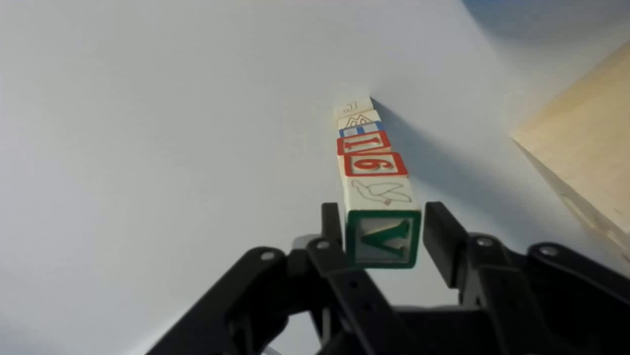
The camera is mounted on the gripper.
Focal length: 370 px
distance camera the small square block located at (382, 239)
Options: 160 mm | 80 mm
160 mm
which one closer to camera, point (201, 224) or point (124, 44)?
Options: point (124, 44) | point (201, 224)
point (124, 44)
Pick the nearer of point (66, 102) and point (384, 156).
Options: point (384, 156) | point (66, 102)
point (384, 156)
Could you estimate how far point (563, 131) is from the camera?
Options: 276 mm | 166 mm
276 mm
